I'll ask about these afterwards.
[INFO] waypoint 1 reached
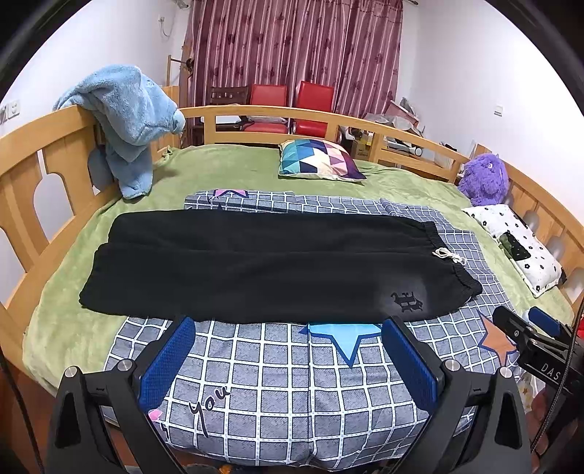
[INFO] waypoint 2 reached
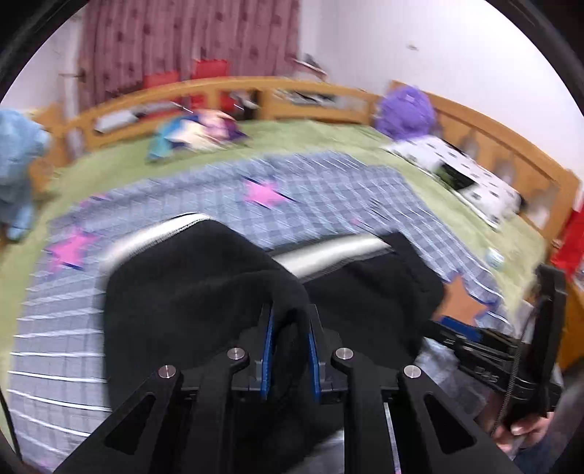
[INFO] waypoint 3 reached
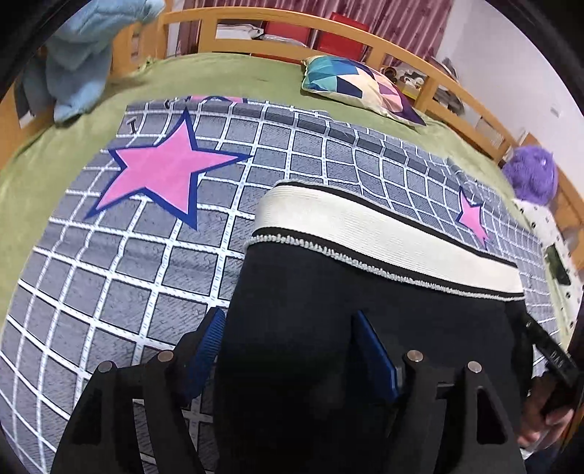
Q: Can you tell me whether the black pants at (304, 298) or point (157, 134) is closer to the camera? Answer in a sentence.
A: That would be the black pants at (304, 298).
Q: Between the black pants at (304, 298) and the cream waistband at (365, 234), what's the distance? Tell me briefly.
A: About 4.7 cm apart.
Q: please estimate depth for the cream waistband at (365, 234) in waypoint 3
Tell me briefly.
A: Close to 11.4 cm.
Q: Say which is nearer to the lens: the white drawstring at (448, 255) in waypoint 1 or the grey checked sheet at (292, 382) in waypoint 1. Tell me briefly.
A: The grey checked sheet.
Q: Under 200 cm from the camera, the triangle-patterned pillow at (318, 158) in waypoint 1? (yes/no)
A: Yes.
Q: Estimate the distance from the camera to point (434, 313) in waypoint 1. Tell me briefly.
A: Close to 39.3 cm.
